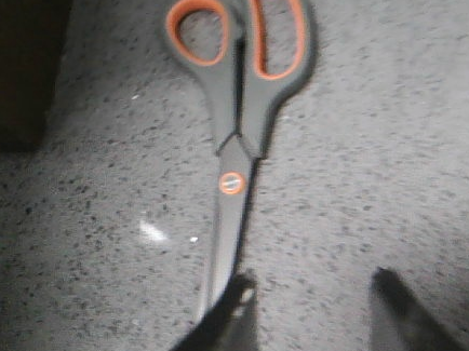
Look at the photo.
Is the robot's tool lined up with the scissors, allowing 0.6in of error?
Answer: No
